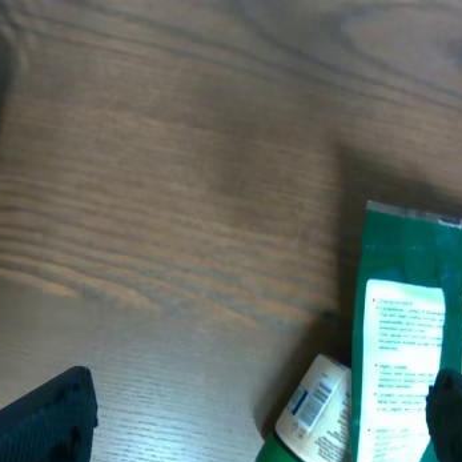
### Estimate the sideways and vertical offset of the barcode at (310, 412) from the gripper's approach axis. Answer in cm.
right by 3.2 cm and down by 13.5 cm

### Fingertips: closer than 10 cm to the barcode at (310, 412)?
no

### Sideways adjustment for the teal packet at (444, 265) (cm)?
right by 11.3 cm

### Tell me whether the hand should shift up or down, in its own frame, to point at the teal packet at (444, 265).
down

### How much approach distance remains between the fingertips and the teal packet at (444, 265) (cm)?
approx. 15.8 cm

